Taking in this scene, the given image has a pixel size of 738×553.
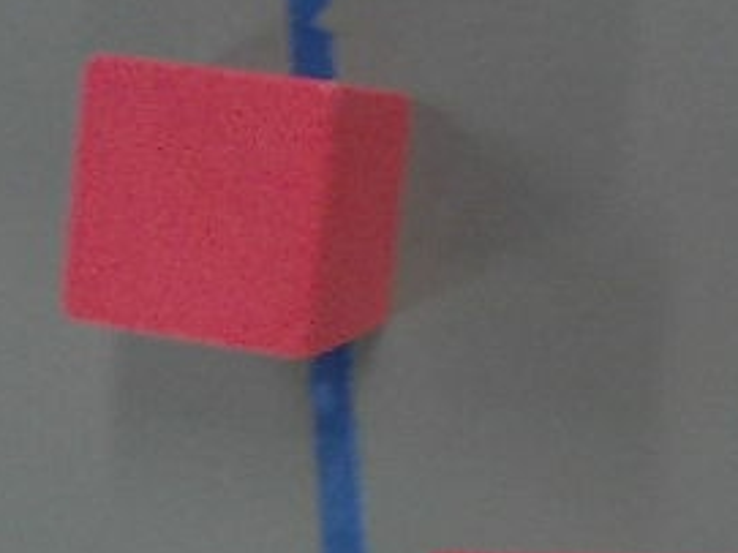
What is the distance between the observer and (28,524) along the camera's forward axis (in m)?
0.304

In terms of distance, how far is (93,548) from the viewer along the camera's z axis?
0.300 metres

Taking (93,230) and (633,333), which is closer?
(93,230)

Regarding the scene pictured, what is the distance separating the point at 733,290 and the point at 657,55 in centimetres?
5.1

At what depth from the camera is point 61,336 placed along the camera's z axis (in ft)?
0.975

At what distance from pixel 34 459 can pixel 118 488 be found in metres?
0.021

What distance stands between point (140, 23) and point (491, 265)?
0.314ft

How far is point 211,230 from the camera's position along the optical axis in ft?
0.732

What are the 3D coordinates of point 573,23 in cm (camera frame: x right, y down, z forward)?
(4.3, -5.3, 25.8)

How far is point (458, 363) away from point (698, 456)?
0.054m

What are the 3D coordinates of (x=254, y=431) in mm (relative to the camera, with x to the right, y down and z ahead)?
(-25, 34, 287)

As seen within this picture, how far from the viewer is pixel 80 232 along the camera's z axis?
0.230 meters

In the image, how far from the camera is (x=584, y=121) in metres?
0.260

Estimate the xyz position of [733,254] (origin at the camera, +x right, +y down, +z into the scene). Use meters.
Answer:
(0.075, -0.004, 0.255)

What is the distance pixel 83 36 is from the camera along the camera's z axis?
11.35 inches

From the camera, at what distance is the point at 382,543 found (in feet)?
0.926

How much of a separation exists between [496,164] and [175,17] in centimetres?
8.0

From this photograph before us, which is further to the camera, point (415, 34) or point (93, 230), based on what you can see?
point (415, 34)

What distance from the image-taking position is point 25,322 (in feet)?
0.982
